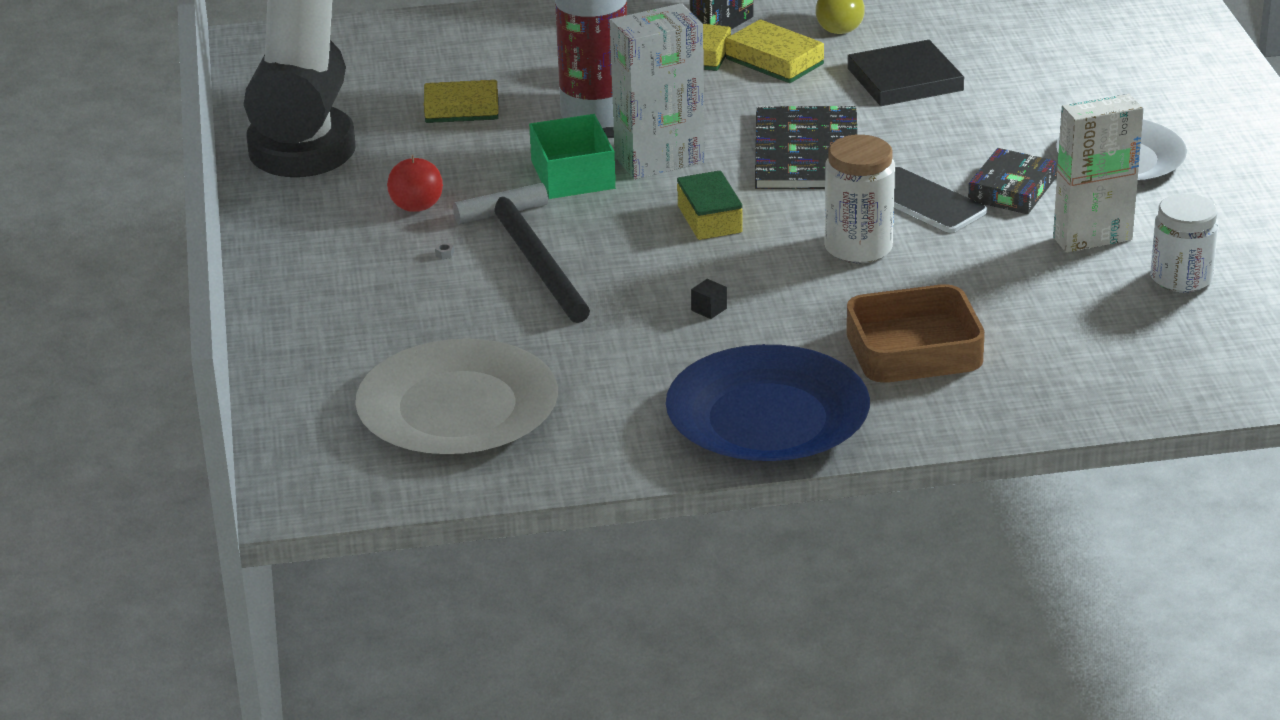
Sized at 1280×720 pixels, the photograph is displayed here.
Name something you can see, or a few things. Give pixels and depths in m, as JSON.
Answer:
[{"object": "cube", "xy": [709, 298], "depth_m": 3.072}, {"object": "box", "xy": [1097, 172], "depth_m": 3.133}]

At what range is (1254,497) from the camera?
3991 mm

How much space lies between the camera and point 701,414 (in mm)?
2921

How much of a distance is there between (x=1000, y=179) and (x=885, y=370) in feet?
1.361

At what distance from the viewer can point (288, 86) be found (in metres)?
3.312

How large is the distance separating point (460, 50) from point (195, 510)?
0.847 m

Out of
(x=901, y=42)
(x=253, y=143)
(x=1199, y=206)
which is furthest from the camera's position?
(x=901, y=42)

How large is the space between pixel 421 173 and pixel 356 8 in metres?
2.175

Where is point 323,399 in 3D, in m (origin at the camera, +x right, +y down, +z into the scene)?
(-0.340, 0.042, 2.976)

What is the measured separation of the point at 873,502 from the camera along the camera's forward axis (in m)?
4.005

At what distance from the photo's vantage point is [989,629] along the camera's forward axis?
376.1 cm

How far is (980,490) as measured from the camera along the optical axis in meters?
4.022

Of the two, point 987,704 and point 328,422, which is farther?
point 987,704

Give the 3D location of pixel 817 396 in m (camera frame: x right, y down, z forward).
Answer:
(0.189, 0.039, 2.947)

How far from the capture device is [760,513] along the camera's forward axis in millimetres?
3991

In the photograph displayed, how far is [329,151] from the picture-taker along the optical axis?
3366 mm

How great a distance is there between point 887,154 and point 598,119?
473 millimetres

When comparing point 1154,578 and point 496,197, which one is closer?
point 496,197
